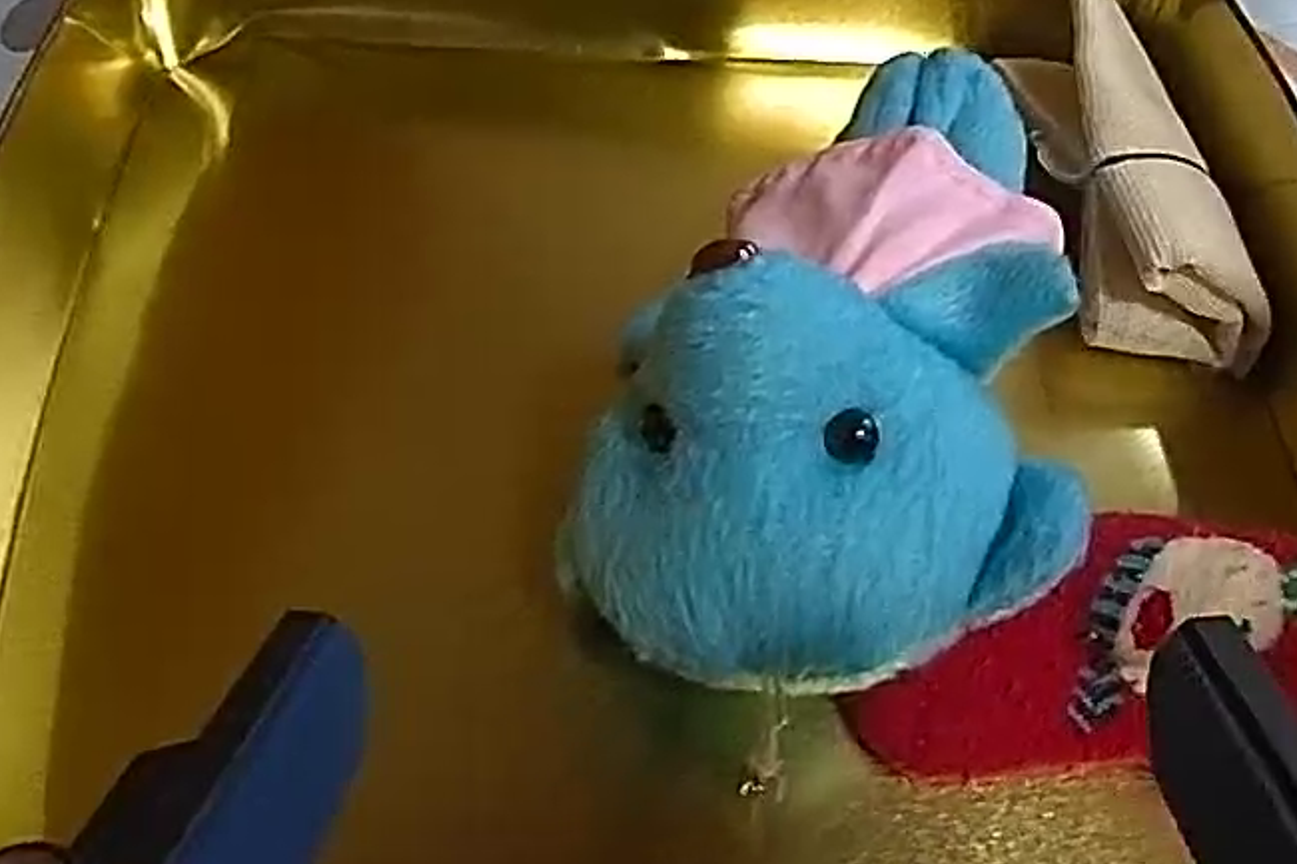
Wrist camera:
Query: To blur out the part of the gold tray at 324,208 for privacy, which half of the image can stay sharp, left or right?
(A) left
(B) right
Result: B
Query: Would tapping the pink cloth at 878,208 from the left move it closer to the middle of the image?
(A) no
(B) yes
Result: A
